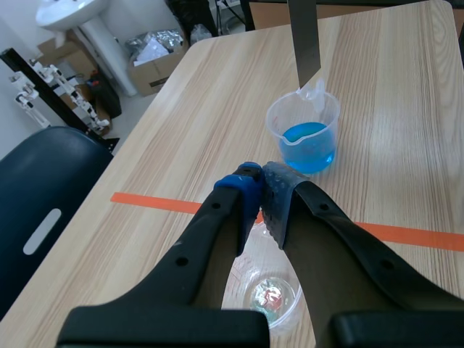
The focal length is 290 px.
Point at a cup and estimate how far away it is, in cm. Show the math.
Position in the image: (301, 119)
Edge pixels: (292, 92), (328, 165)
Apparent size = sqrt((328 - 292)^2 + (165 - 92)^2) = 81 px
True size ≈ 11.2 cm
Depth = focal length * true size / apparent size = 290 * 11.2 / 81 = 40.1 cm
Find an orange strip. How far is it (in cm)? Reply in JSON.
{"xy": [445, 241], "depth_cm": 29.6}
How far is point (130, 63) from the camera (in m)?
2.194
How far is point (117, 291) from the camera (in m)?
0.387
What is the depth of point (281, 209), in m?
0.108
